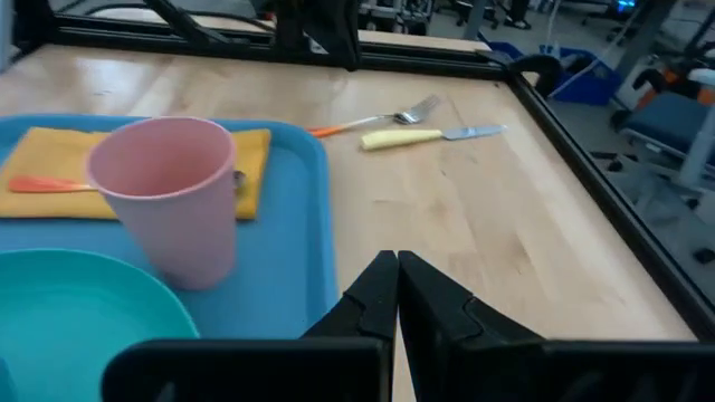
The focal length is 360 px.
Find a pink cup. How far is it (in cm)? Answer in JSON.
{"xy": [160, 165], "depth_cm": 25.1}
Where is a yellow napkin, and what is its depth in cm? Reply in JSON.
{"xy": [53, 150], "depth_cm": 34.7}
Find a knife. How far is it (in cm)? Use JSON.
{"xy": [385, 139], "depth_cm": 43.6}
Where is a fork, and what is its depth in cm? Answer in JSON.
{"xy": [408, 117], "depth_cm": 48.9}
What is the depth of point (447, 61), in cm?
61.9
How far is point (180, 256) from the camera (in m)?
0.237
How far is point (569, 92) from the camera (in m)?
2.595
